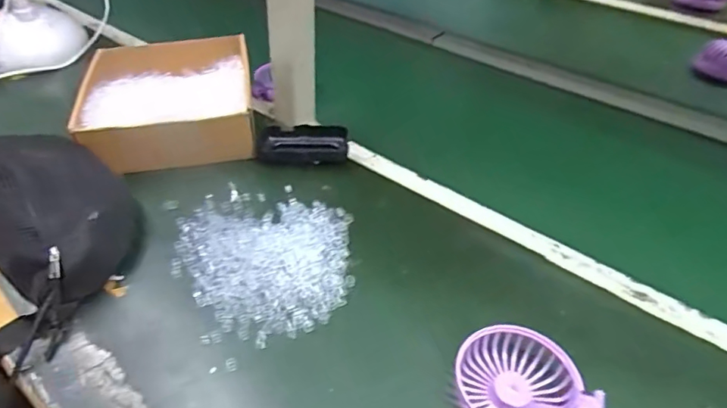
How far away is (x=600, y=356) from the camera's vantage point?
448mm

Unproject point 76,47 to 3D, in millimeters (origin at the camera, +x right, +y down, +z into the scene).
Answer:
(-474, -258, 783)

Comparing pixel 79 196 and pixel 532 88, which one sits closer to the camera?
pixel 79 196

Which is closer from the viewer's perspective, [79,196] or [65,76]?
[79,196]

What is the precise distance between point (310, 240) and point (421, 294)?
0.390 ft

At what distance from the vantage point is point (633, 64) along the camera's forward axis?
114.9 cm

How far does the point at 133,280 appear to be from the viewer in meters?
0.477

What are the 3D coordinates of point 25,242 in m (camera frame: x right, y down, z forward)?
(-0.313, 0.036, 0.439)

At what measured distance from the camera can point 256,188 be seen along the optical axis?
1.858 feet

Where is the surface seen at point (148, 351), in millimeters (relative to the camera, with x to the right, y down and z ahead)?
(-189, 129, 427)

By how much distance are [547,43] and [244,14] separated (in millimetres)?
787

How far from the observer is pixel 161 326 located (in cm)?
44.5

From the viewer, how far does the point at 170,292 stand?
470 millimetres

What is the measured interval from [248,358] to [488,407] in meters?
0.198

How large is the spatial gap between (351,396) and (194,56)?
1.684 ft

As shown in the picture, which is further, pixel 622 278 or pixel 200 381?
pixel 622 278

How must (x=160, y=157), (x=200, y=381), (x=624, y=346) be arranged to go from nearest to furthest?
(x=200, y=381), (x=624, y=346), (x=160, y=157)

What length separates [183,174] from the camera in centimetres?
59.4

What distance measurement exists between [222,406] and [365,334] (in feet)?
0.434

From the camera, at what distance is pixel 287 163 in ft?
1.976

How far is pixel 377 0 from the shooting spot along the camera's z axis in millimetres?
1241

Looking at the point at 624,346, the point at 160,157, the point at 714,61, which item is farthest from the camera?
the point at 714,61

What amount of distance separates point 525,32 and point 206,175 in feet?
2.877
